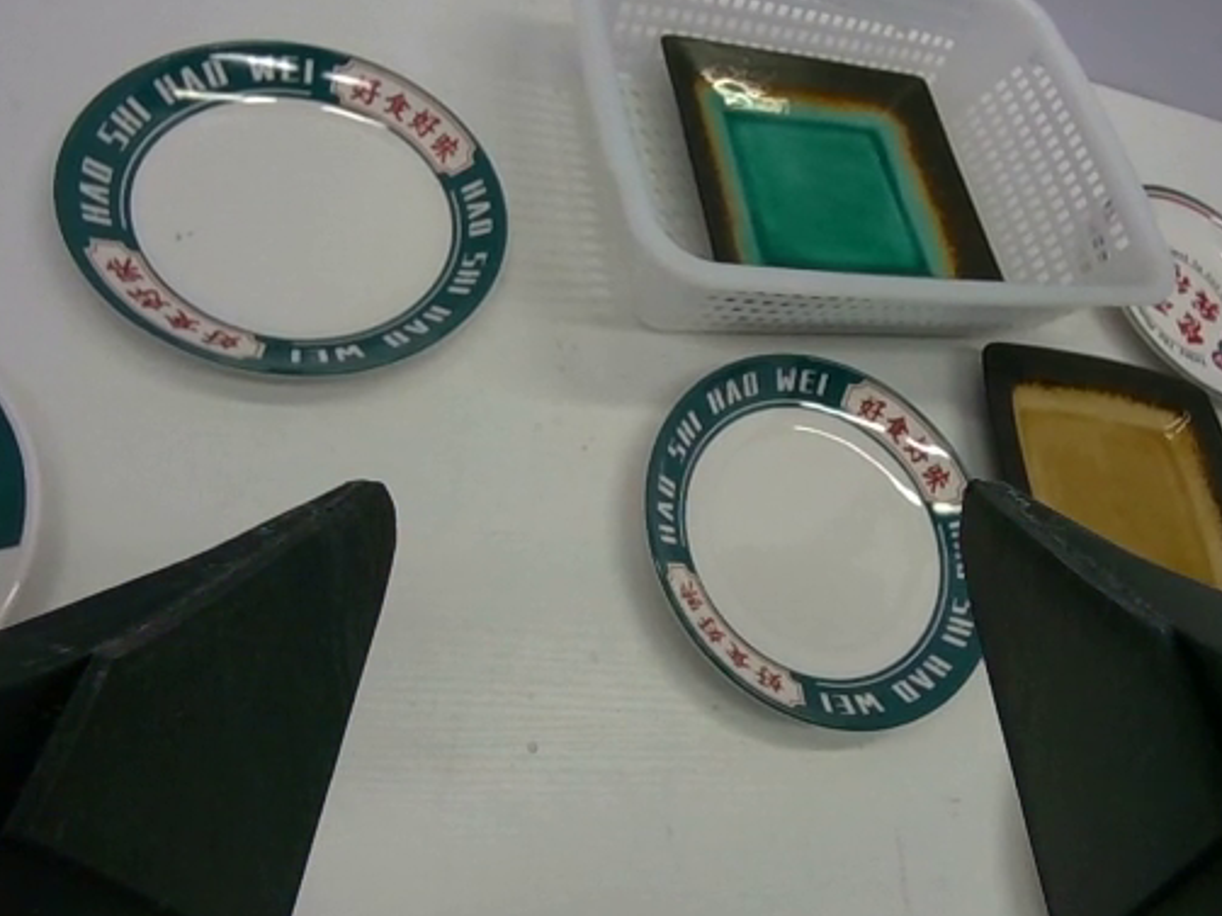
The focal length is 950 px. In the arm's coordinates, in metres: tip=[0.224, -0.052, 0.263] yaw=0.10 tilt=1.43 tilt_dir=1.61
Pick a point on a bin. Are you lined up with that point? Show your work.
Bin: pixel (827, 300)
Where the gripper would land if it went straight down: (438, 768)
Gap right in the picture ≈ 0.155 m
Gap up in the picture ≈ 0.223 m
Picture right, in the arm's axes = (cos(yaw), sin(yaw)) = (cos(0.10), sin(0.10)) = (0.995, 0.100)
Picture up, in the arm's axes = (-sin(yaw), cos(yaw)) = (-0.100, 0.995)
Move = gap right * picture right + gap up * picture up = 0.155 * (0.995, 0.100) + 0.223 * (-0.100, 0.995) = (0.132, 0.237) m
Goal = tip + move = (0.224, -0.052) + (0.132, 0.237) = (0.356, 0.185) m
Distance to move = sqrt(0.132^2 + 0.237^2) = 0.271 m
Lined up (within 0.02 m)? 0.271 >= 0.02, so no
